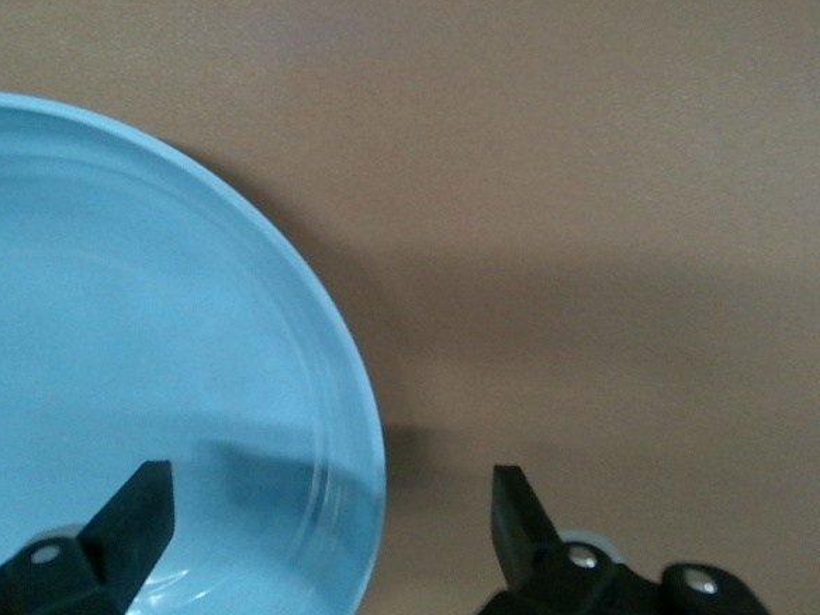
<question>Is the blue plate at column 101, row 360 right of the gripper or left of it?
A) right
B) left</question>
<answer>B)</answer>
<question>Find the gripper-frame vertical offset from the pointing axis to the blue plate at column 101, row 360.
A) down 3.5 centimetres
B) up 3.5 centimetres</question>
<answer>B)</answer>
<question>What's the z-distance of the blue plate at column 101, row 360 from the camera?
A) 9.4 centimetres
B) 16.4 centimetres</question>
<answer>B)</answer>
